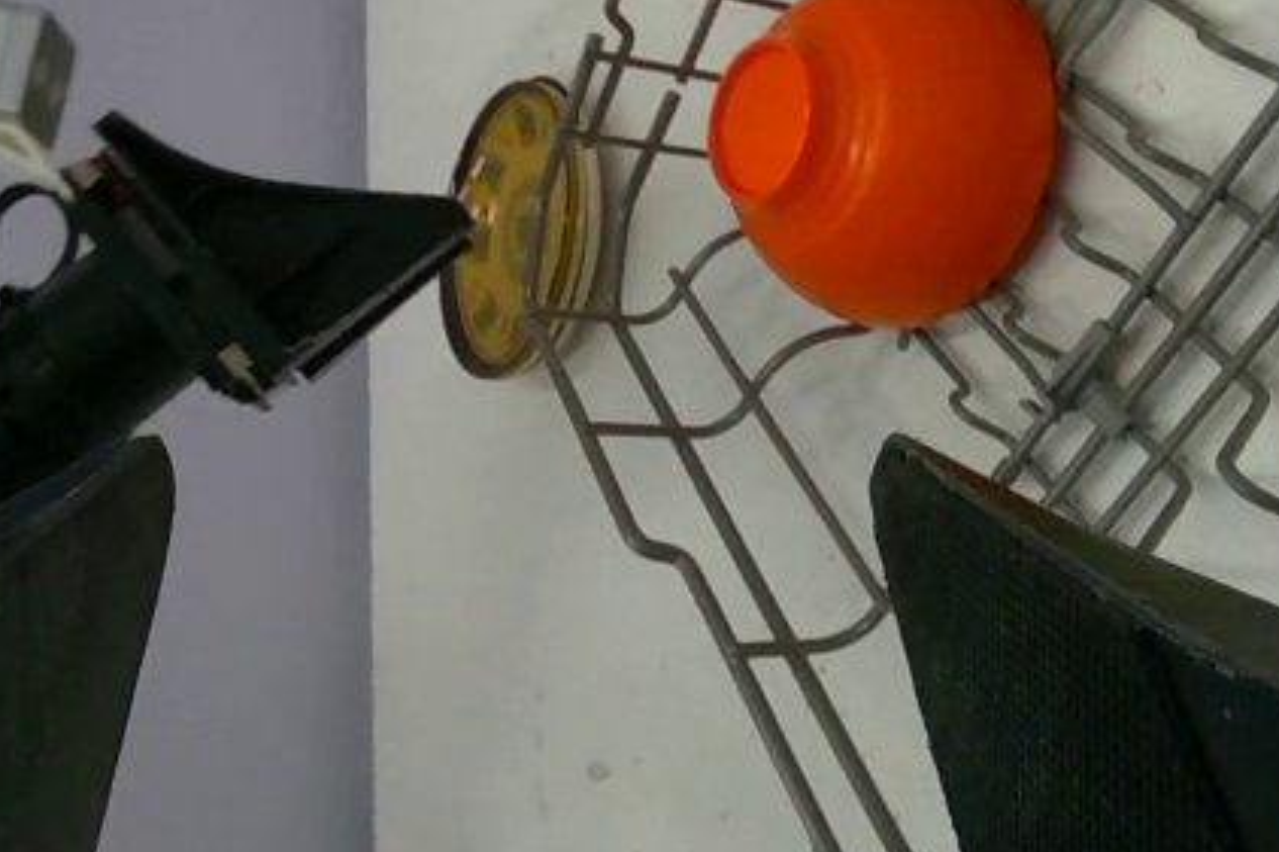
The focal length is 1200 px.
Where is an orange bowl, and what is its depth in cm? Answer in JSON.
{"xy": [886, 128], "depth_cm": 31.3}
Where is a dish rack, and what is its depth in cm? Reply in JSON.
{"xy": [1216, 365], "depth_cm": 27.9}
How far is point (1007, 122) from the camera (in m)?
0.31
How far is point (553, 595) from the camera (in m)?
0.58
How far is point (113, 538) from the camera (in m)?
0.13
